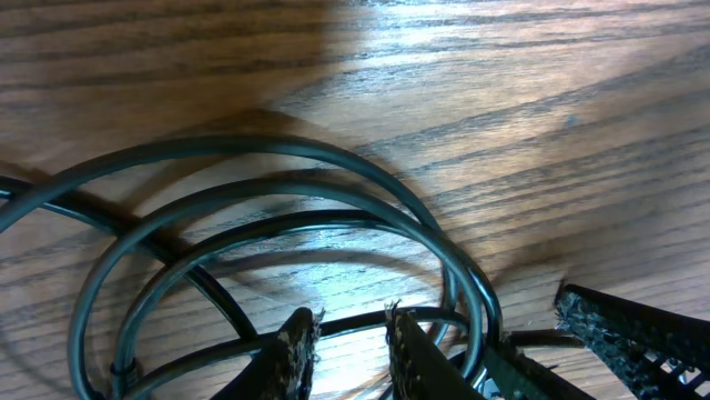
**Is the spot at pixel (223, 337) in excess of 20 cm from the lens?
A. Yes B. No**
B

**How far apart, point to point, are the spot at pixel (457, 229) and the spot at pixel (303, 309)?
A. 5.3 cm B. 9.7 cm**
A

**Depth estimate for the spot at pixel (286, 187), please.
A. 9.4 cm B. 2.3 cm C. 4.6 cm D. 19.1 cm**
A

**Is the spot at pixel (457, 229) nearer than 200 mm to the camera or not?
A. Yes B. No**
A

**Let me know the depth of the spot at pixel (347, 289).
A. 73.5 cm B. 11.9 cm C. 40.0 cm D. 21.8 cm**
B

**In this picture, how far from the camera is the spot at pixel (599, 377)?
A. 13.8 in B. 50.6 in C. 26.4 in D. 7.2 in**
D

